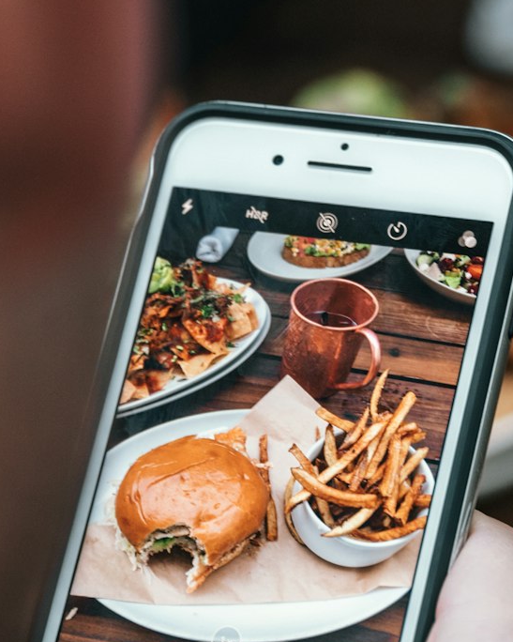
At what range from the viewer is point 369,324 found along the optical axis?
1.14 feet

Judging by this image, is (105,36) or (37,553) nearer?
(37,553)

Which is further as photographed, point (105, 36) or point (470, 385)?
point (105, 36)

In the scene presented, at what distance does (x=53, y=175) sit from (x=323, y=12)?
2.36 feet

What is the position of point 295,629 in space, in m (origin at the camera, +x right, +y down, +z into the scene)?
(0.01, 0.08, 0.33)

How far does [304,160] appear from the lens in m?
0.39

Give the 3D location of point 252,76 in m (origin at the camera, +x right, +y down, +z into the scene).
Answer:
(0.00, -0.21, 1.06)

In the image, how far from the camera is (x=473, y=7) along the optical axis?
107 cm

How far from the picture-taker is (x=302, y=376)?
346 millimetres

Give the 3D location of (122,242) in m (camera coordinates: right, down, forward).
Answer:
(-0.04, -0.02, 0.37)

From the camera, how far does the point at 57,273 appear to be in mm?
367

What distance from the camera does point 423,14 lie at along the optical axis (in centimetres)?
110

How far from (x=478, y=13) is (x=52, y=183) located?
690 mm

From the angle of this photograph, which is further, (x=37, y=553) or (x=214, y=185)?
(x=214, y=185)

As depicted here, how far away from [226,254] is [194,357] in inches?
1.4

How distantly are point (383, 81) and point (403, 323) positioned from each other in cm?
69

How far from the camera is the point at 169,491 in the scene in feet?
1.14

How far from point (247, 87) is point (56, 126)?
60 cm

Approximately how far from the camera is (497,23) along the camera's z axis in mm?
1033

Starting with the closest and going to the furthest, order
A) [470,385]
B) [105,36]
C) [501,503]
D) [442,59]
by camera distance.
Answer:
[470,385], [105,36], [501,503], [442,59]

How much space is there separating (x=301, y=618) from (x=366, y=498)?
0.04 m

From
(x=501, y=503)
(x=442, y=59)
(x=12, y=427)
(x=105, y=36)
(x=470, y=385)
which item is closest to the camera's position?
(x=12, y=427)

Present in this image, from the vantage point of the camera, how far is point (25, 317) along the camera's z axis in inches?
13.0
